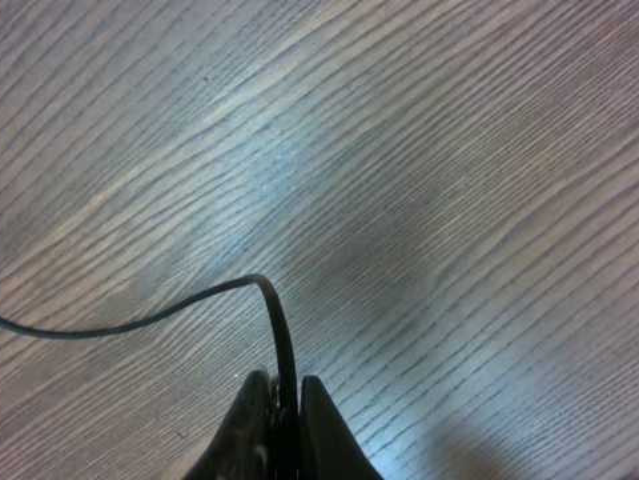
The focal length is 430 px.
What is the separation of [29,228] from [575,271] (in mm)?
339

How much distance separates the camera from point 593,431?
0.285 m

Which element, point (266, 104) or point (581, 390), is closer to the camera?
point (266, 104)

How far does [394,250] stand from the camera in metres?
0.267

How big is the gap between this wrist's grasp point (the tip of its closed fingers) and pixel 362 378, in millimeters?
191

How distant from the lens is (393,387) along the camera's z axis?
277mm

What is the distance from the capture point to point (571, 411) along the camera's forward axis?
0.283 m

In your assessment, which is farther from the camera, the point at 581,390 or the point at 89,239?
the point at 581,390

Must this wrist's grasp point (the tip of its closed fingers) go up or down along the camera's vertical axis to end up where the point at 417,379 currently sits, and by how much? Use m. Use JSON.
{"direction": "down", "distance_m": 0.054}

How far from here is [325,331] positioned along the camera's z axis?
0.890ft

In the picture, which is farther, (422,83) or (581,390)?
(581,390)

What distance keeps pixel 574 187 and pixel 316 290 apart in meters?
0.167

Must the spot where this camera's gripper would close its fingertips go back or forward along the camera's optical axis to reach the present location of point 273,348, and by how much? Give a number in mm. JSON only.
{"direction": "forward", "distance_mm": 176}

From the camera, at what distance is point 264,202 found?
10.29 inches

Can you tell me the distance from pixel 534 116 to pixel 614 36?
63mm

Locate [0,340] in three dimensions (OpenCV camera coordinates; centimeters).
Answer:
(-20.5, 6.5, 26.5)

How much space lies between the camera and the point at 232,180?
0.259 metres

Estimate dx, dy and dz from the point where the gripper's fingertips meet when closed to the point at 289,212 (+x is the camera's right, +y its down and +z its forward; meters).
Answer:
(-0.013, -0.051, 0.168)

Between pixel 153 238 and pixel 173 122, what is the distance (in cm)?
7.1

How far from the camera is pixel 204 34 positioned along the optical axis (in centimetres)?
25.0

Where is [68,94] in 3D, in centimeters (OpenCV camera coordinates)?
(-15.1, -8.8, 25.0)

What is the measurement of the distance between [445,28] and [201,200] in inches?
6.92

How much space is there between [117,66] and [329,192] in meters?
0.147

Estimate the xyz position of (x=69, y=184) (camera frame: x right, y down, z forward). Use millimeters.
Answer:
(-154, -34, 256)

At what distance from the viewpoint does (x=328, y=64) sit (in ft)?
0.833
